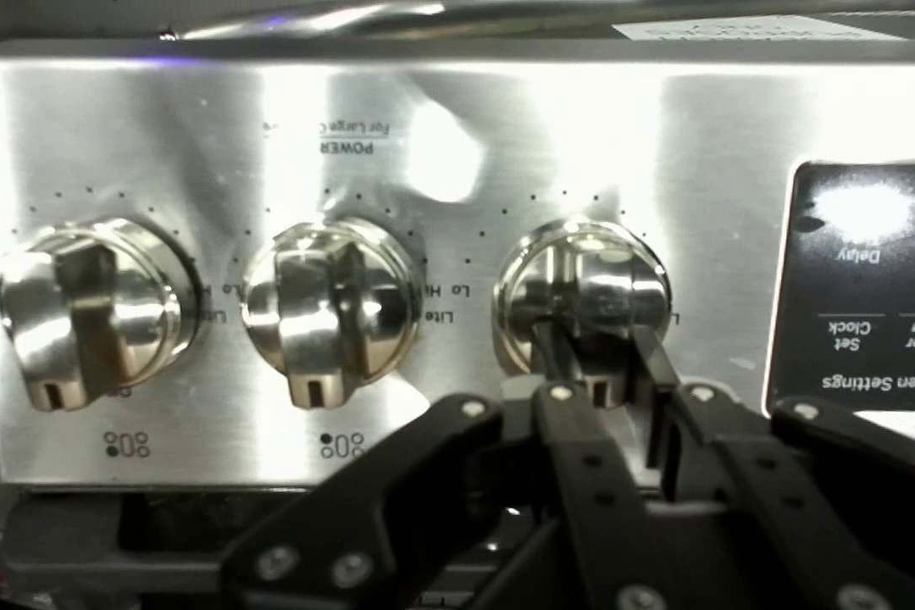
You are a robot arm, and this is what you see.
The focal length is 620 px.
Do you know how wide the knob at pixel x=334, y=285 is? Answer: 5.3 centimeters or so.
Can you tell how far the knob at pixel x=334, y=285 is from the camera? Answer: It's 16.8 centimeters away.
